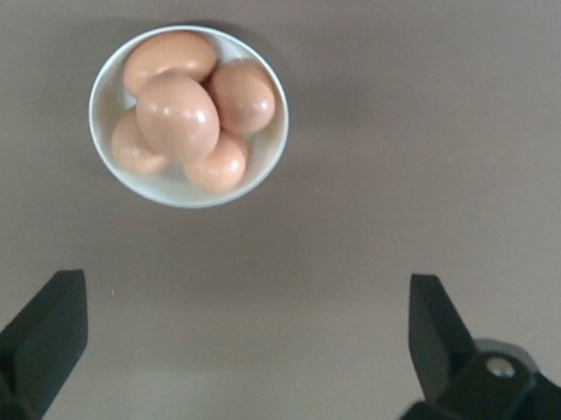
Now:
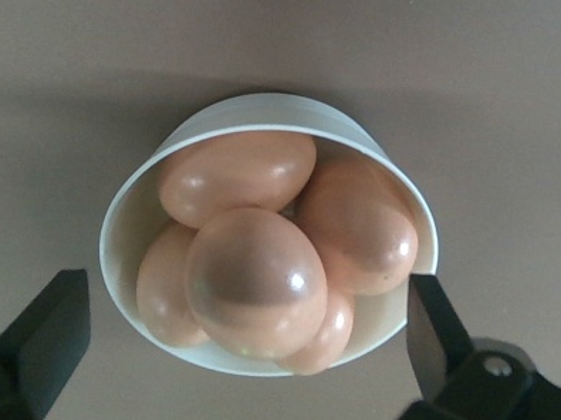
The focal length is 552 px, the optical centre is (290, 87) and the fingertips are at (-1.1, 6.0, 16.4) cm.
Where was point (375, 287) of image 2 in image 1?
[250, 127]
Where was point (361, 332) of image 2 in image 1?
[251, 172]
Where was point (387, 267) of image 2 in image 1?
[256, 114]
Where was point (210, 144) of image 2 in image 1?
[151, 43]
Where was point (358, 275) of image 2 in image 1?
[240, 121]
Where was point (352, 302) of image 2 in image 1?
[244, 148]
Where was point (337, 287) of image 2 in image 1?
[231, 135]
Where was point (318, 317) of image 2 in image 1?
[214, 137]
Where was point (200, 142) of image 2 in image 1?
[146, 44]
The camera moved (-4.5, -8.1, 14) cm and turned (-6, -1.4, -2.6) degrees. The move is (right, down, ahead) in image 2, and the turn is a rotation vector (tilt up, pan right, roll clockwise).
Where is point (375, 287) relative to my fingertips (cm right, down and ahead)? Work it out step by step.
Same point in image 1: (250, 127)
Lens distortion: small
Without the rotation = (250, 127) rotated by (6, 1.4, 2.6) degrees = (263, 68)
Shift in y = 68 - 287 = -219 px
Pixels from centre = 68 - 87 = -19 px
Depth = (focal length · move down - pixels from centre · move ahead) / shift = (552 · (-8.1) - (-19) · 14) / (-219) = (-4471.2 - (-266)) / (-219) = -4205.2 / (-219) = 19.2 cm
Right of the camera = (x - centre x) · depth / focal length = (375 - 290) · 19.2 / 552 = 3.0 cm
Down from the camera = (y - centre y) · depth / focal length = (287 - 87) · 19.2 / 552 = 7.0 cm
Offset = (right, down, depth) - fingertips = (3.0, 7.0, 19.2) - (-1.1, 6.0, 16.4) = (4.1, 1.0, 2.8) cm
Between the fingers? no
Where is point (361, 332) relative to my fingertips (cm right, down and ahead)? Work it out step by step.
Same point in image 1: (251, 172)
Lens distortion: small
Without the rotation = (251, 172) rotated by (6, 1.4, 2.6) degrees = (262, 112)
Shift in y = 112 - 332 = -220 px
Pixels from centre = 112 - 87 = 25 px
Depth = (focal length · move down - pixels from centre · move ahead) / shift = (552 · (-8.1) - 25 · 14) / (-220) = (-4471.2 - 350) / (-220) = -4821.2 / (-220) = 21.9 cm
Right of the camera = (x - centre x) · depth / focal length = (361 - 290) · 21.9 / 552 = 2.8 cm
Down from the camera = (y - centre y) · depth / focal length = (332 - 87) · 21.9 / 552 = 9.7 cm
Offset = (right, down, depth) - fingertips = (2.8, 9.7, 21.9) - (-1.1, 6.0, 16.4) = (3.9, 3.7, 5.5) cm
Between the fingers? no
